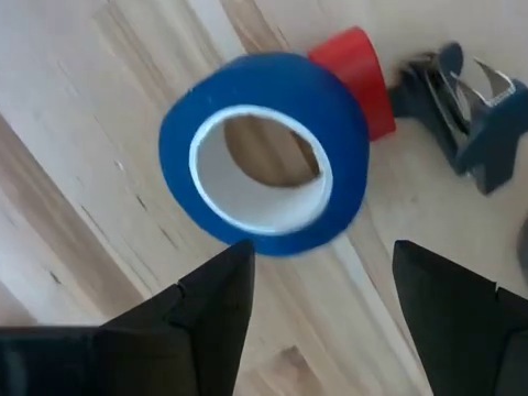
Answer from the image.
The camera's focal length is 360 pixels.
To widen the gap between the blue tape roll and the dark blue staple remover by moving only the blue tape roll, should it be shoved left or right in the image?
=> left
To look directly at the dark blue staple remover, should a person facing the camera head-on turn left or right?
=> left
